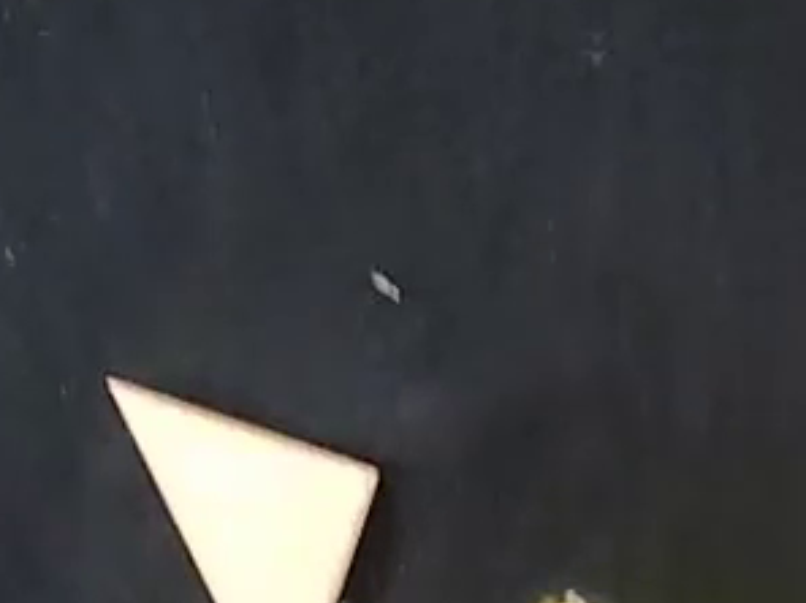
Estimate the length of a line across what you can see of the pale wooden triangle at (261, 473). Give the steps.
Physical span ≈ 2.0 cm
Edges: (171, 519), (317, 446)
Span in the image = √((317 - 171)² + (519 - 446)²) = 163 px
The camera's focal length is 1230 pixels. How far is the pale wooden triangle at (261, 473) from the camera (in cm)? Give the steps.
Distance = focal length × physical span / span in the image = 1230 × 2.0 / 163 = 15.1 cm
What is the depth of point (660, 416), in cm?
15.6
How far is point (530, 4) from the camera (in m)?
0.162
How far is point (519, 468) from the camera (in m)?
0.155
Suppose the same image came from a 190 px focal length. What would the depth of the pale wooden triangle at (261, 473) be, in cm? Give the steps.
Distance = focal length × physical span / span in the image = 190 × 2.0 / 163 = 2.3 cm
